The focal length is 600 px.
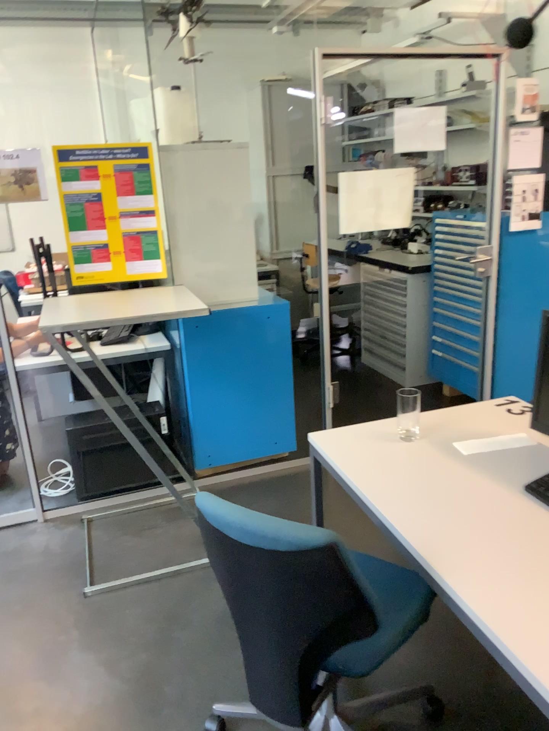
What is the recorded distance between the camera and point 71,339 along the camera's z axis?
3068 mm

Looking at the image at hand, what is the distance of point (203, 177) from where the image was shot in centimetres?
284

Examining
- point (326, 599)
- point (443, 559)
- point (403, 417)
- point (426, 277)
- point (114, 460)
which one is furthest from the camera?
point (426, 277)

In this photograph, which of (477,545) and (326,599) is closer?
(326,599)

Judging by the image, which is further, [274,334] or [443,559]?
[274,334]

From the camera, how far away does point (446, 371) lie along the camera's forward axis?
4164 millimetres

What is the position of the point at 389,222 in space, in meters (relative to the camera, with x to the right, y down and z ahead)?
(0.60, -0.70, 3.15)

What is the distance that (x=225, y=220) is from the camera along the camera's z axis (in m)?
2.94

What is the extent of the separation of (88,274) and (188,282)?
48 cm

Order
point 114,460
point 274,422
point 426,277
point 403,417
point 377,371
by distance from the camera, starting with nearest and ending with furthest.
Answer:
point 403,417, point 114,460, point 274,422, point 426,277, point 377,371

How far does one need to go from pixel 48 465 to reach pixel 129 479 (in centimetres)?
58

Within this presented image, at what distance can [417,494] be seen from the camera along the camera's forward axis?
1.59 metres

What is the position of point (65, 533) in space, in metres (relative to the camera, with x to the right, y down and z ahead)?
(-0.97, 0.83, 2.82)

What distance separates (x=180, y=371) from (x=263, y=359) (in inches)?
17.7

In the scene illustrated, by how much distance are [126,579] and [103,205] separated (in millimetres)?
1608

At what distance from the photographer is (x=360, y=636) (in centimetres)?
136

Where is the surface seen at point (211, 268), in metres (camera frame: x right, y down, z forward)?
(-0.30, -0.44, 2.97)

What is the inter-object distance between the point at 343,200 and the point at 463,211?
1207 mm

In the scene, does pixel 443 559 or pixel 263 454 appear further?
pixel 263 454

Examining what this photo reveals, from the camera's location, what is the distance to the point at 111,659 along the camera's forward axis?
6.72 feet

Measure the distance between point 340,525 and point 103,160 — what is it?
2.02 metres

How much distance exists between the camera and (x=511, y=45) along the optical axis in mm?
3889

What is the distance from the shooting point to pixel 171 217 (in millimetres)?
2838
